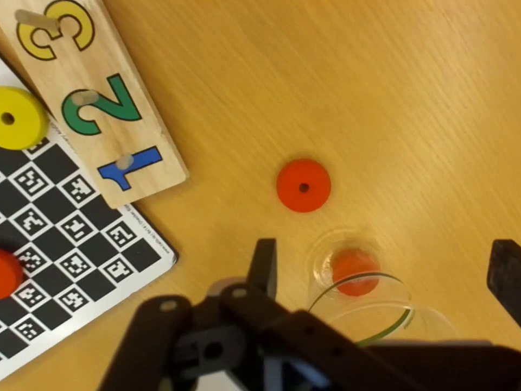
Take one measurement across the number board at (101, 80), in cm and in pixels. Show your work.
True size ≈ 5.5 cm
Edges: (50, 110), (132, 62)
Size in pixels = √((132 − 50)² + (110 − 62)²) = 95 px
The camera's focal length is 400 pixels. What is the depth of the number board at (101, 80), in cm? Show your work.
Depth = focal length × true size / size in pixels = 400 × 5.5 / 95 = 23.2 cm
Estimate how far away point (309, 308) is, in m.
0.311
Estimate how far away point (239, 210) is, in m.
0.281
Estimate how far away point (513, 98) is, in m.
0.264
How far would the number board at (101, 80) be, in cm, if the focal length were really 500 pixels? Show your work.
Depth = focal length × true size / size in pixels = 500 × 5.5 / 95 = 28.9 cm
